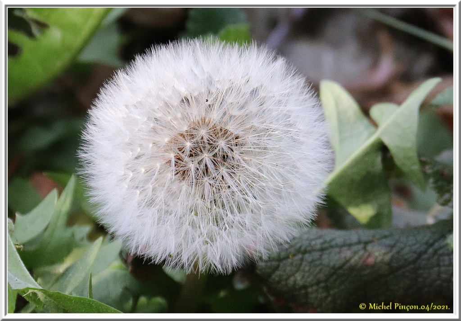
the dandelion seed head center width, estimated: 13 millimeters
the dandelion seed head center depth (from camera): 100 millimeters
the dandelion seed aperture needed: 42 millimeters
